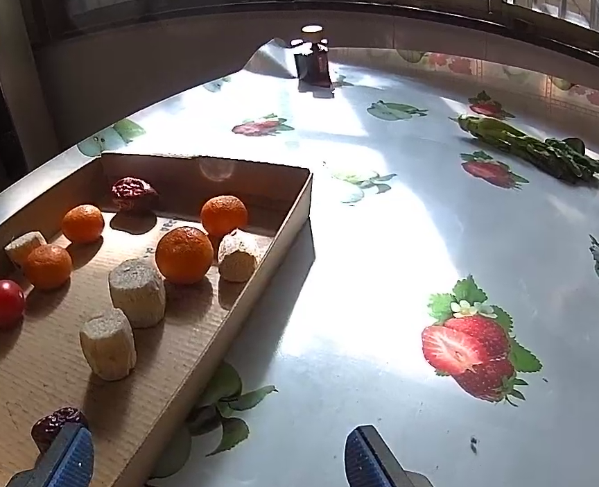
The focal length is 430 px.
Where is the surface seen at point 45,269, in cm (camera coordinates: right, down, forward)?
(-16.4, 1.2, 24.2)

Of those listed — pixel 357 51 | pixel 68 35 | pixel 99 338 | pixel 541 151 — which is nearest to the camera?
pixel 99 338

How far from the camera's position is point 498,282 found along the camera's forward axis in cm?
26.8

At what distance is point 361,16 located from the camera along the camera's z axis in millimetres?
1238

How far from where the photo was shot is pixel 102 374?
0.189 meters

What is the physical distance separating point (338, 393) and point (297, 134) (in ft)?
1.139

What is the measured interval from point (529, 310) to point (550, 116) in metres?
0.507

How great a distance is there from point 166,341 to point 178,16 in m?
1.588

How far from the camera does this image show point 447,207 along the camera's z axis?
34.7cm

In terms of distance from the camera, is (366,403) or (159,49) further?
(159,49)

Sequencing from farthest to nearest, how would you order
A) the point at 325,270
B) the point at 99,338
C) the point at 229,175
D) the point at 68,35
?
the point at 68,35 > the point at 229,175 > the point at 325,270 > the point at 99,338

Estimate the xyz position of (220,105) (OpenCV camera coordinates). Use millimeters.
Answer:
(-106, -204, 591)

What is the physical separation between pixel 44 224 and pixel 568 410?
0.391 m

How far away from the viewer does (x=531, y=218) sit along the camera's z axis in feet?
1.123

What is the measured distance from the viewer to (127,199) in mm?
317

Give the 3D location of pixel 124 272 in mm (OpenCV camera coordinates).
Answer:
(-96, 15, 219)

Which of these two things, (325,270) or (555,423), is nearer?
(555,423)

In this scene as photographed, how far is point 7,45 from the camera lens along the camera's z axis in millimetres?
1412

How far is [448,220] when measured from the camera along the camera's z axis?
32.9 cm

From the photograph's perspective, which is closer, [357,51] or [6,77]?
[357,51]

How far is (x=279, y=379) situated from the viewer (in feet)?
0.665

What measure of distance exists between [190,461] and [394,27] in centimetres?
136.6

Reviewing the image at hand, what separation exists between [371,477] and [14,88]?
2.043m
